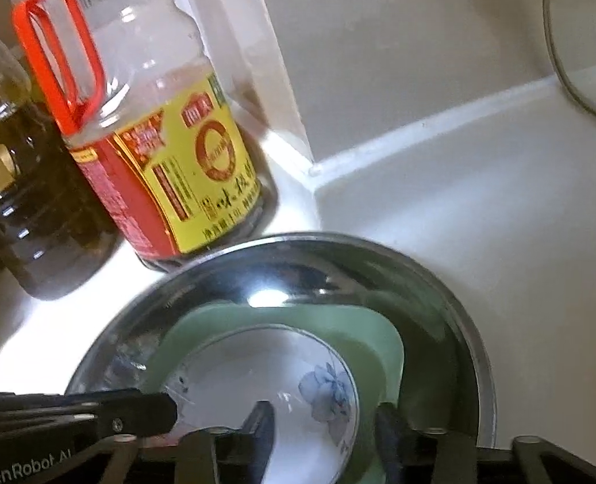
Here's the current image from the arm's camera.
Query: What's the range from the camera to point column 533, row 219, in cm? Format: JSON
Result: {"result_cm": 25.5}
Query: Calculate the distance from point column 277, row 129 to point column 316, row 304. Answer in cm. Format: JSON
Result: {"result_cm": 13.3}
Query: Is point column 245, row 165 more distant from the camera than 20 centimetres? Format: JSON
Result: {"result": true}
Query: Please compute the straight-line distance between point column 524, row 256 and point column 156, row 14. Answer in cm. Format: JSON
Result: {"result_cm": 27.7}
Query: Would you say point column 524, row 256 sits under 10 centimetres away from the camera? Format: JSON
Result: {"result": false}
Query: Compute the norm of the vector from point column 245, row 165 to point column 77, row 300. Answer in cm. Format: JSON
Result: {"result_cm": 18.8}
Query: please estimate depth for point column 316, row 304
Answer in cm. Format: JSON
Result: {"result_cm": 22.6}
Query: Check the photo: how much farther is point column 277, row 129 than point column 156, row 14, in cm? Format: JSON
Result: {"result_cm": 5.2}
